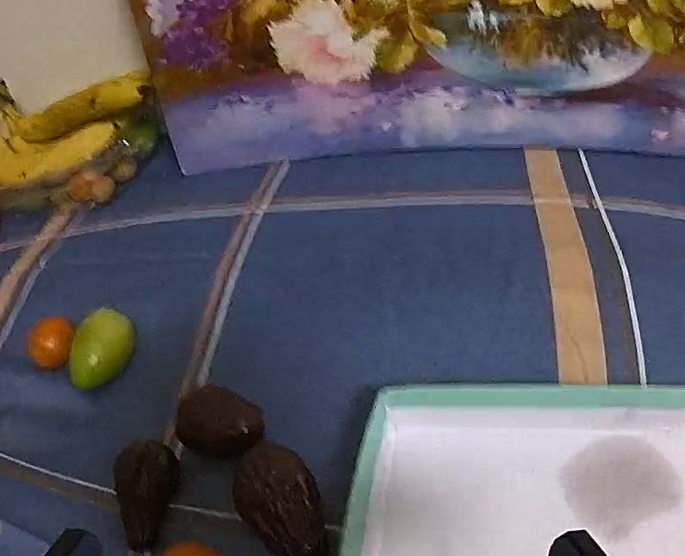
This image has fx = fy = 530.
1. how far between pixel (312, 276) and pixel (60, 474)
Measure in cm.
19.1 cm
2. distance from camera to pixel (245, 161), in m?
0.439 m
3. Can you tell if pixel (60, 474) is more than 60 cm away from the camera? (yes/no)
No
